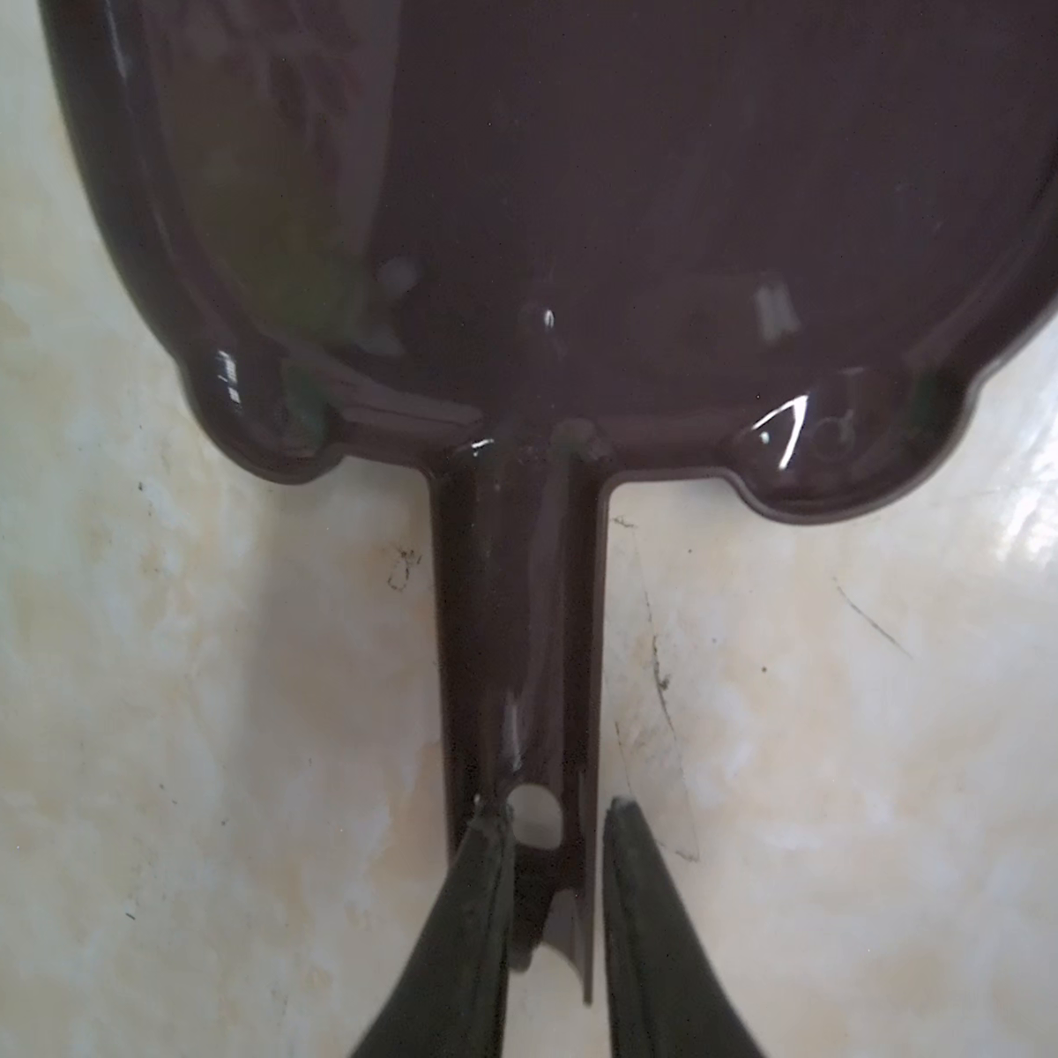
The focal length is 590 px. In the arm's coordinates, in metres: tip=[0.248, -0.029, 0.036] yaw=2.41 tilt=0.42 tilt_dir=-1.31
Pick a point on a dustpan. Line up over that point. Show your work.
Dustpan: pixel (610, 183)
Going straight down, the gripper lands at: (587, 753)
Error right in the picture ≈ 0.002 m
Error up in the picture ≈ 0.096 m
Picture right, in the arm's axes = (cos(yaw), sin(yaw)) = (cos(2.41), sin(2.41)) = (-0.744, 0.668)
Picture up, in the arm's axes = (-sin(yaw), cos(yaw)) = (-0.668, -0.744)
Move = error right * picture right + error up * picture up = 0.002 * (-0.744, 0.668) + 0.096 * (-0.668, -0.744) = (-0.066, -0.070) m
Target = tip + move = (0.248, -0.029) + (-0.066, -0.070) = (0.182, -0.099) m
Distance to move = sqrt((-0.066)^2 + (-0.070)^2) = 0.096 m
Lined up already (within 0.02 m)? 0.096 >= 0.02, so no
